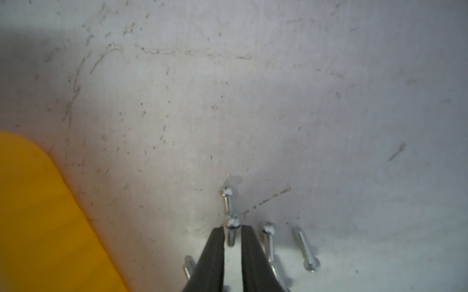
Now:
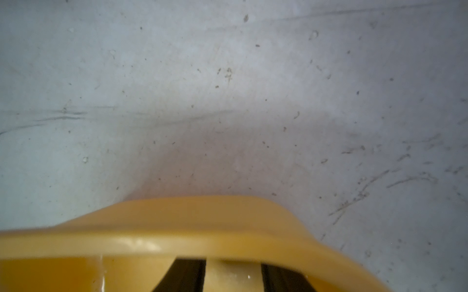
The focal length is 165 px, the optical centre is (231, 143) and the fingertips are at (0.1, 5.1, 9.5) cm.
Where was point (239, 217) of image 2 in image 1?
out of view
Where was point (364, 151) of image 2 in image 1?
[59, 51]
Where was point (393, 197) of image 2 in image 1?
[98, 79]
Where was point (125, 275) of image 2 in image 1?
out of view
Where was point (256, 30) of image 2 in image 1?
out of view
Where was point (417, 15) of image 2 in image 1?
out of view
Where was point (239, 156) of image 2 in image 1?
out of view
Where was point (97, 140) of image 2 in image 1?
out of view
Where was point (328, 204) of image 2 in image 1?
[57, 112]
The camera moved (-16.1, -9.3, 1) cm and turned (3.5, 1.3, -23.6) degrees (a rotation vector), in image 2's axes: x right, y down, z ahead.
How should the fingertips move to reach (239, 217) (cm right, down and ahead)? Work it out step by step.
Same point in image 1: out of view, so can't triangulate
Depth by eye ≈ 8.7 cm
Right of the camera ≈ 0.5 cm
Down from the camera ≈ 3.7 cm
Offset = (right, down, depth) − fingertips = (0.5, 3.7, 8.7) − (0.1, 5.1, 9.5) = (0.4, -1.4, -0.8) cm
Between the fingers? maybe
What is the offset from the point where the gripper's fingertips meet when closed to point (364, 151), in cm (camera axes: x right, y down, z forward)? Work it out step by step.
Same point in image 1: (59, 51)
Lens distortion: small
Without the rotation = (59, 51) rotated by (-3.5, -1.3, 23.6) degrees = (107, 2)
Parallax in x = 107 − 364 = -257 px
Pixels from centre = 107 − 231 = -124 px
Depth = (focal length × move right − pixels from centre × move ahead) ÷ parallax = (165 × (-16.1) − (-124) × 1) ÷ (-257) = (-2656.5 − (-124)) ÷ (-257) = -2532.5 ÷ (-257) = 9.9 cm
Right of the camera = (x − centre x) × depth ÷ focal length = (364 − 231) × 9.9 ÷ 165 = 8.0 cm
Down from the camera = (y − centre y) × depth ÷ focal length = (151 − 143) × 9.9 ÷ 165 = 0.5 cm
Offset = (right, down, depth) − fingertips = (8.0, 0.5, 9.9) − (0.1, 5.1, 9.5) = (7.9, -4.6, 0.4) cm
Between the fingers? no
